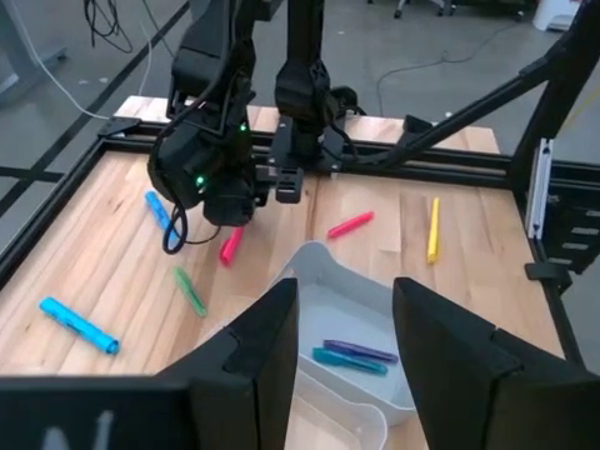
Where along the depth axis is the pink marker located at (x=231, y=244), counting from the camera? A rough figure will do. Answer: 23 inches
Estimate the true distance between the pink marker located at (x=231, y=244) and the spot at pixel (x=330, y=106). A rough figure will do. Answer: 11 inches
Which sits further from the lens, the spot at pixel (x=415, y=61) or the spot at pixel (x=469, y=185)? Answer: the spot at pixel (x=415, y=61)
